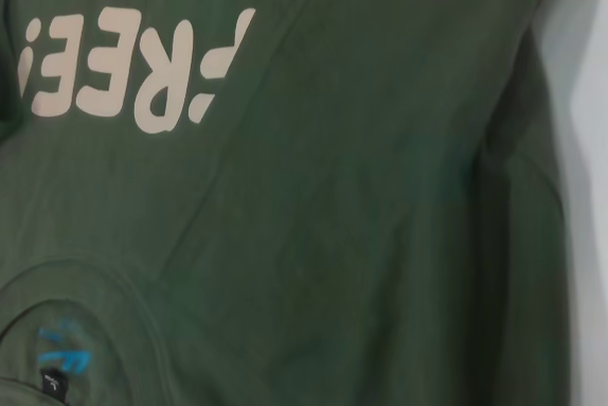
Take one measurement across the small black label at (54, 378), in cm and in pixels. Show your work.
True size ~ 1.4 cm
Edge pixels: (54, 368), (54, 396)
Size in pixels = 396 - 368 = 28 px
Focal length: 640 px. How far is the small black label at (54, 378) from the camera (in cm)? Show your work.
Distance from the camera = focal length * true size / size in pixels = 640 * 1.4 / 28 = 32.0 cm
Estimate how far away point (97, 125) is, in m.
0.319
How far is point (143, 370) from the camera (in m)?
0.285
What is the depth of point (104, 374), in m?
0.300
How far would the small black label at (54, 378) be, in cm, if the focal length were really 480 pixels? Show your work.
Distance from the camera = focal length * true size / size in pixels = 480 * 1.4 / 28 = 24.0 cm
